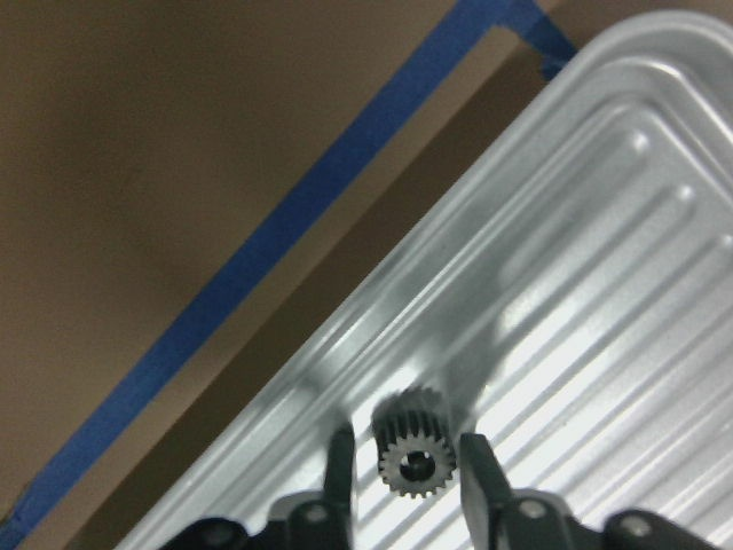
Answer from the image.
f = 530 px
**Depth estimate for pixel 452,147, please.**
135 millimetres.

**Quick one: depth of pixel 108,252?**
140 millimetres.

**Depth reading at pixel 273,206?**
138 millimetres.

**Depth estimate for pixel 693,162, please.**
138 millimetres.

**please estimate depth for pixel 117,185**
135 millimetres.

**Would you say pixel 659,385 lies more than 100 millimetres from where the camera is? (Y/N)**
Y.

